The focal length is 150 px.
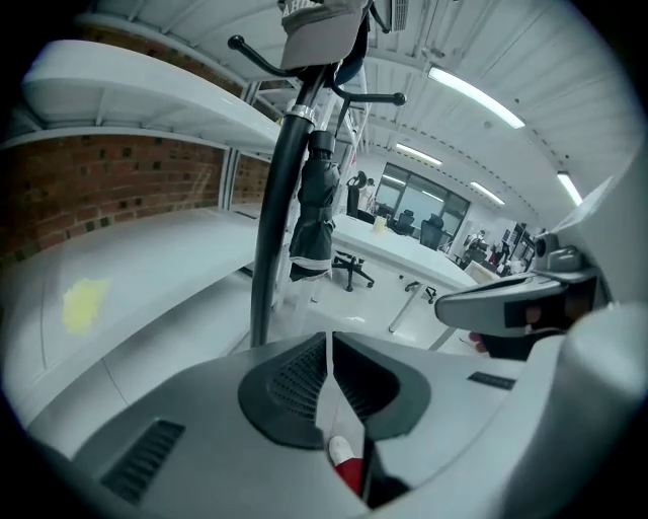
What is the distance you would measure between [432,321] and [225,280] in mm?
2127

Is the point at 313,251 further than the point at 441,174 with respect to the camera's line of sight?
No

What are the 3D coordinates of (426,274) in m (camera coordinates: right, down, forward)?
(0.354, 0.056, 0.477)

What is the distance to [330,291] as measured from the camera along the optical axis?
4.917 feet

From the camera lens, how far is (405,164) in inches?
157.37

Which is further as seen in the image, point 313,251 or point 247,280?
point 247,280

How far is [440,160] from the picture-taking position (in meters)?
3.134

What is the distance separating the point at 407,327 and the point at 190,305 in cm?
170.7

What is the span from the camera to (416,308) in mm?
1683

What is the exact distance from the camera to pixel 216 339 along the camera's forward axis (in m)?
0.567

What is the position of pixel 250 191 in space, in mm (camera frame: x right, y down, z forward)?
(-666, -598, 1218)

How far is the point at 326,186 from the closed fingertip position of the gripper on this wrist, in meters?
0.179

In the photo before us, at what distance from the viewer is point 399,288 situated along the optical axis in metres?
2.044

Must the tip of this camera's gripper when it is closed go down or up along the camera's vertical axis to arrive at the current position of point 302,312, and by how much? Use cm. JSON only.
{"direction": "down", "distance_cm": 21.0}

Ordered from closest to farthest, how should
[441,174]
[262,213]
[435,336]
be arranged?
1. [262,213]
2. [435,336]
3. [441,174]

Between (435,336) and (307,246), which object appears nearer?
(307,246)

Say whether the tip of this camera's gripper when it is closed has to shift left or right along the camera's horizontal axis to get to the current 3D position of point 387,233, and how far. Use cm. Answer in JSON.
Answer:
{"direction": "right", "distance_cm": 35.3}

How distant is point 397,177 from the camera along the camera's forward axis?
4.282 meters

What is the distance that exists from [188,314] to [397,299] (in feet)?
6.419

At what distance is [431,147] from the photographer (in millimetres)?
2779

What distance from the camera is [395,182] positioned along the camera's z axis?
4357mm

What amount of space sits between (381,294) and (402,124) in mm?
3615

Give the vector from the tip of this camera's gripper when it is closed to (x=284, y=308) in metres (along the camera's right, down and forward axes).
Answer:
(-0.322, 0.329, 0.995)

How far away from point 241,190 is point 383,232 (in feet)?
3.742

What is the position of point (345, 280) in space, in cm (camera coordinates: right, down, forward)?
(23.9, 26.1, 178.7)

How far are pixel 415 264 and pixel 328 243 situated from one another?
38.6 cm

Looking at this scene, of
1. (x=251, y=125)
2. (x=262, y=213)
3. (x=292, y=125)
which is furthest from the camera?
(x=251, y=125)
